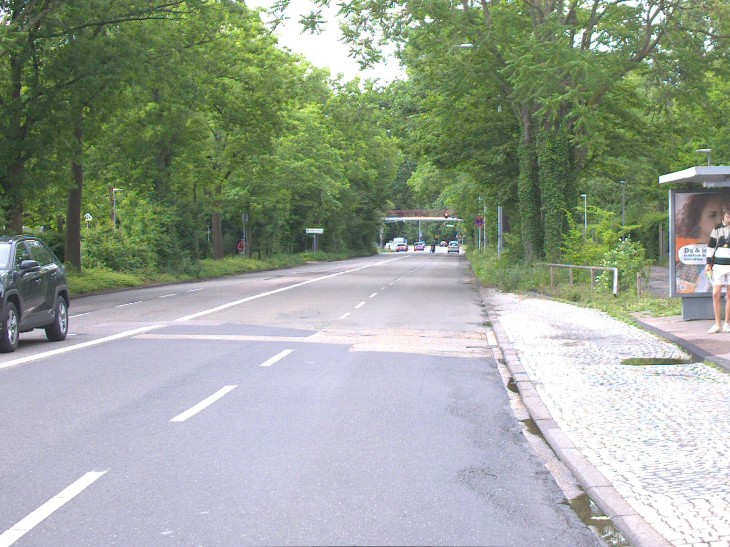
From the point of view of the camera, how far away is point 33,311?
22046mm

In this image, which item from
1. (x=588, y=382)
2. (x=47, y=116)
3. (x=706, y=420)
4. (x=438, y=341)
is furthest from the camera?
(x=47, y=116)

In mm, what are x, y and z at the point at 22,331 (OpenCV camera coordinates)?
(-4703, 796, 21489)

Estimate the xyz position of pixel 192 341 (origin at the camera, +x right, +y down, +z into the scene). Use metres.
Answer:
(-2.63, 1.03, 23.81)

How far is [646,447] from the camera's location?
12.0 metres

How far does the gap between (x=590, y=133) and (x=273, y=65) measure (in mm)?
22081

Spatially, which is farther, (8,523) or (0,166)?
(0,166)

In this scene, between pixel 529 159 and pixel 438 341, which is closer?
pixel 438 341

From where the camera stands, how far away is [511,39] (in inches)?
1861

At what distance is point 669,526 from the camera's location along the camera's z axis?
8.82 m

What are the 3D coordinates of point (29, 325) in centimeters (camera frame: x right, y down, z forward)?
(-468, 72, 2182)

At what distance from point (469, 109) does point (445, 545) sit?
137 ft

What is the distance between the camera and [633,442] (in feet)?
40.6

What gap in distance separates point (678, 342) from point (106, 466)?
47.2ft

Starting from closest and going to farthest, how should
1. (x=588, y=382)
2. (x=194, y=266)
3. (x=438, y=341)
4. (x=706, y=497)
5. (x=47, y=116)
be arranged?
(x=706, y=497), (x=588, y=382), (x=438, y=341), (x=47, y=116), (x=194, y=266)

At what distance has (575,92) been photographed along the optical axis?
46.0 meters

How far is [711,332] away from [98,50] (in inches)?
967

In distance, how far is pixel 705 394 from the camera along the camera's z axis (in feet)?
51.9

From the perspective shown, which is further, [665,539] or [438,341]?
[438,341]

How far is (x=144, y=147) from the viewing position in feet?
221

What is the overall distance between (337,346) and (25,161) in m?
25.4

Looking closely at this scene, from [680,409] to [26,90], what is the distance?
3538 cm

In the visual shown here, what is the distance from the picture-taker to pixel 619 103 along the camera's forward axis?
50306 mm
